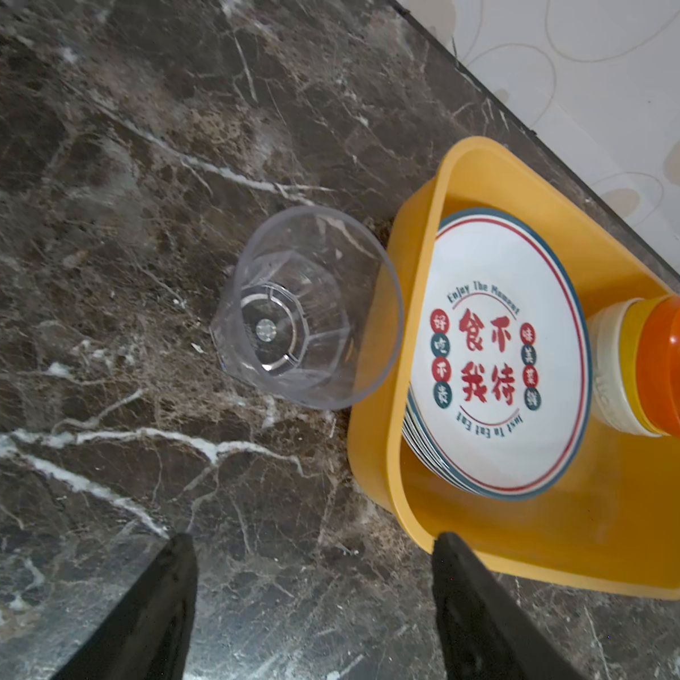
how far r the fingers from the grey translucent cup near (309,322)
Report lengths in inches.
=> 6.8 in
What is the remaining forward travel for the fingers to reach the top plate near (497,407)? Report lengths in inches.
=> 7.0 in
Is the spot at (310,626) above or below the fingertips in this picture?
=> below
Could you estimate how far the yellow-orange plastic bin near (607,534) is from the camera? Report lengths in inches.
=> 14.5 in
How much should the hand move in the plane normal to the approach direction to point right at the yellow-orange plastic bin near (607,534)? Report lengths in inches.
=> 11.4 in right, then 9.2 in down
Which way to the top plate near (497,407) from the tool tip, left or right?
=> right
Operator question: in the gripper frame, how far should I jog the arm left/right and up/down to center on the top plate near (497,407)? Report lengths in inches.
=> 5.7 in right, then 3.4 in down
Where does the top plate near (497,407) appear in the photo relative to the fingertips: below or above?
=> above
